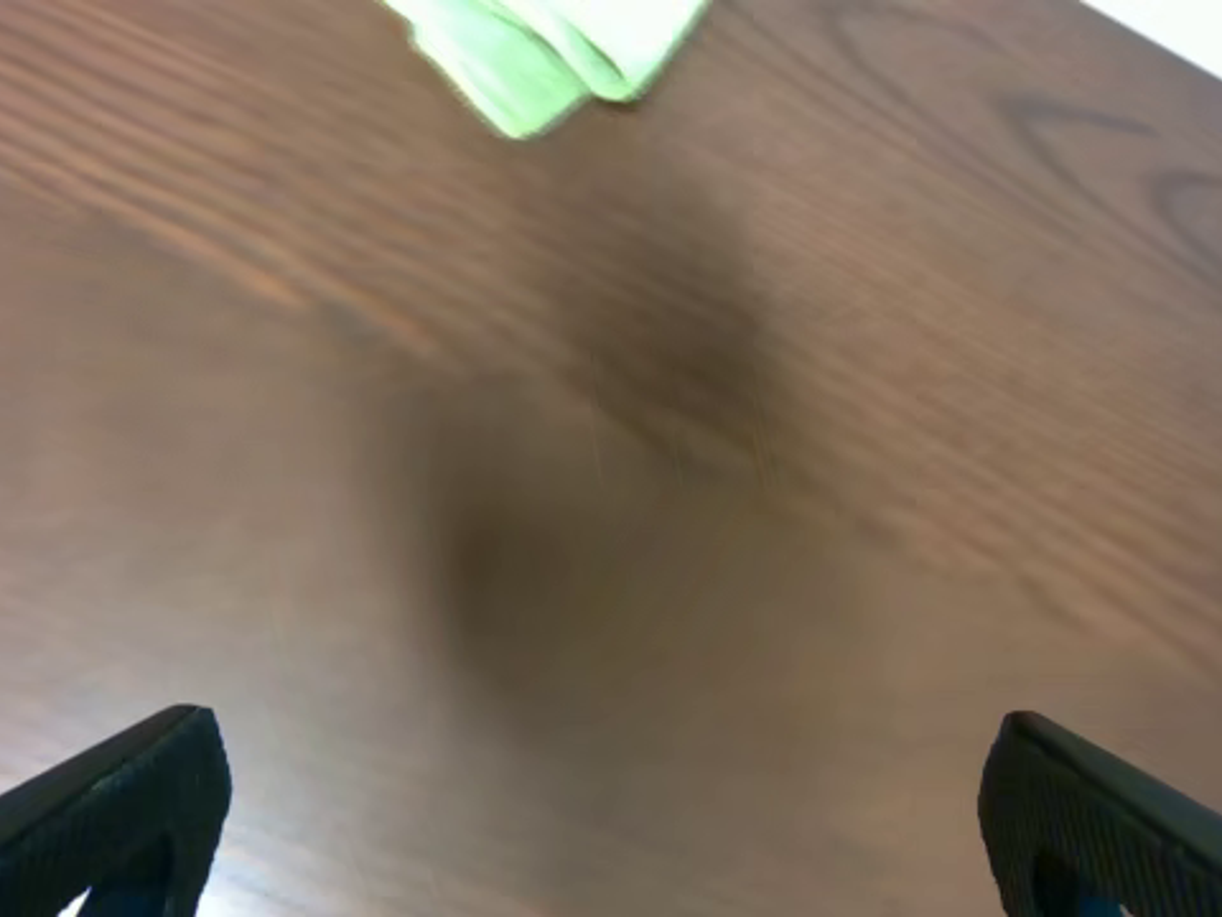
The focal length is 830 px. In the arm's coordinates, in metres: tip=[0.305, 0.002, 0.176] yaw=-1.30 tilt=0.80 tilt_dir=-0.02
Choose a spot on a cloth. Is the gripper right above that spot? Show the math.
Cloth: pixel (535, 54)
Spot straight below the gripper: (427, 728)
Gap right in the picture ≈ 0.023 m
Gap up in the picture ≈ 0.257 m
Picture right, in the arm's axes = (cos(yaw), sin(yaw)) = (cos(-1.30), sin(-1.30)) = (0.267, -0.964)
Picture up, in the arm's axes = (-sin(yaw), cos(yaw)) = (0.964, 0.267)
Move = gap right * picture right + gap up * picture up = 0.023 * (0.267, -0.964) + 0.257 * (0.964, 0.267) = (0.254, 0.046) m
Target = tip + move = (0.305, 0.002) + (0.254, 0.046) = (0.559, 0.048) m
Length of the move = sqrt(0.254^2 + 0.046^2) = 0.258 m
Lined up (within 0.02 m)? 0.258 >= 0.02, so no
